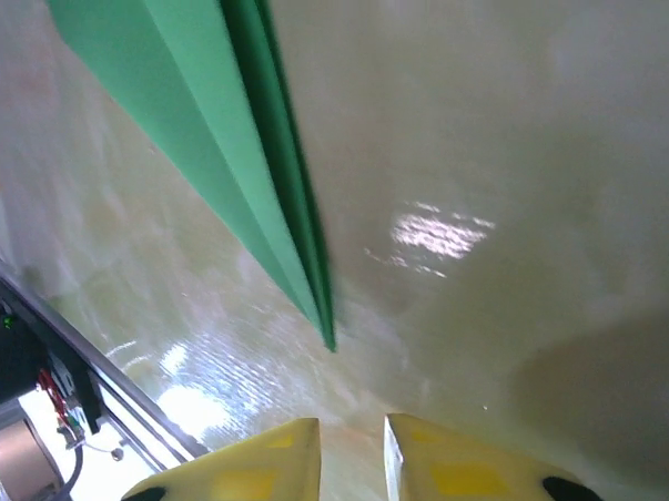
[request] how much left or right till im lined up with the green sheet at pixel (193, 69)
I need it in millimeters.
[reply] It comes to 37 mm to the left.
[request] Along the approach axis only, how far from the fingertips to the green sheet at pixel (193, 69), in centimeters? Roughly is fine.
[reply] 4 cm more.
